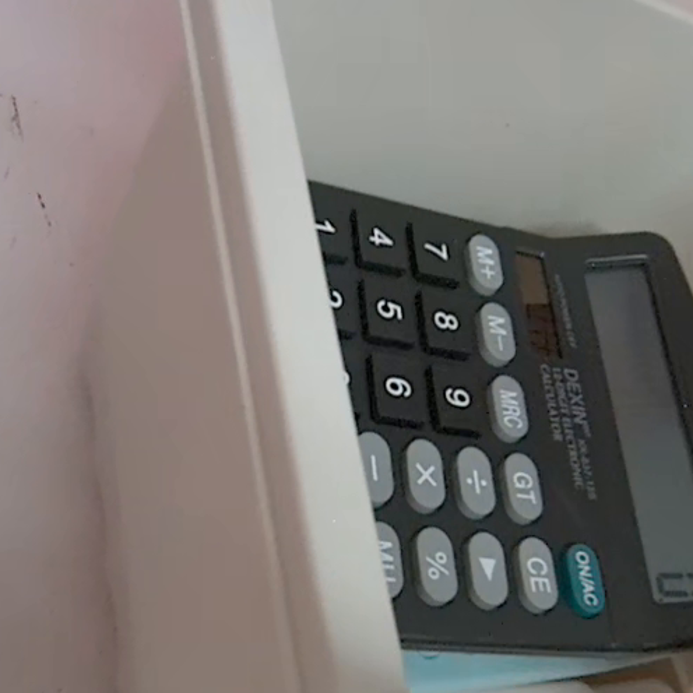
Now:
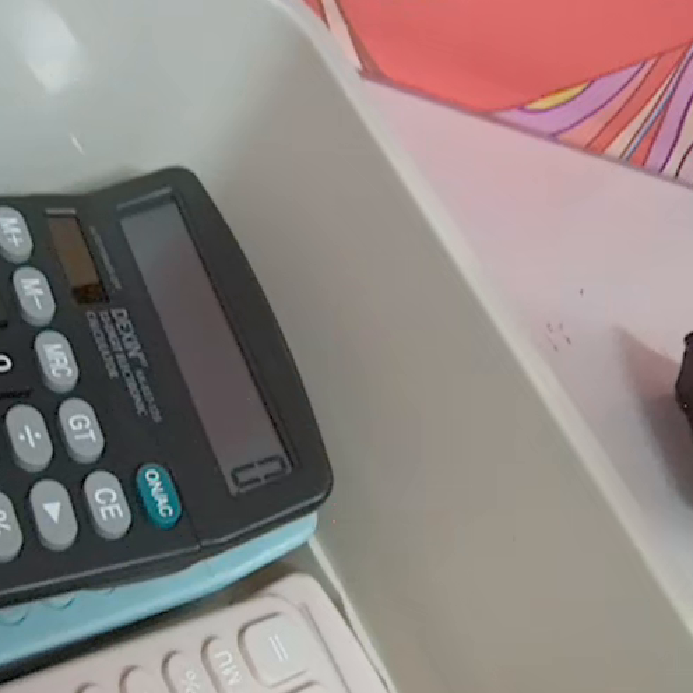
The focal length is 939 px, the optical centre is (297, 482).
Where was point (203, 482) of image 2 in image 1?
[627, 579]
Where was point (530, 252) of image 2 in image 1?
out of view
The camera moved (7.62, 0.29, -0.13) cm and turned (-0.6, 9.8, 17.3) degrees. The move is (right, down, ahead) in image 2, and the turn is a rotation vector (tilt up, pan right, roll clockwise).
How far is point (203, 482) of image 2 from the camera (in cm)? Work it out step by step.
In image 1: (627, 579)
Lens distortion: small, but non-square pixels can throw off triangulation
Depth ≈ 25.6 cm
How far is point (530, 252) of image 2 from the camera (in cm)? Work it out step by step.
In image 1: out of view, so can't triangulate
Depth ≈ 59.2 cm
